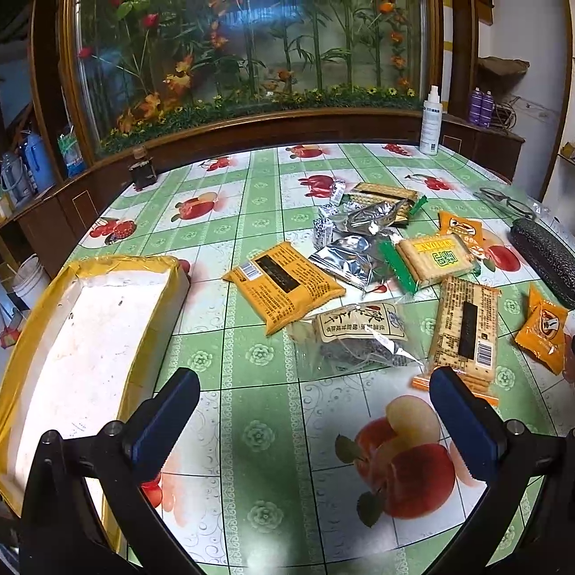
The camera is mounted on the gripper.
Tell me the distance between the beige label at (360,320) and the yellow-rimmed box at (85,360).
a) 272 millimeters
b) 130 millimeters
a
What is the longest dimension of the beige label at (360,320)?
a) 37 millimeters
b) 61 millimeters
c) 100 millimeters
b
The beige label at (360,320) or the yellow packet at (279,282), which one's closer?
a) the beige label
b) the yellow packet
a
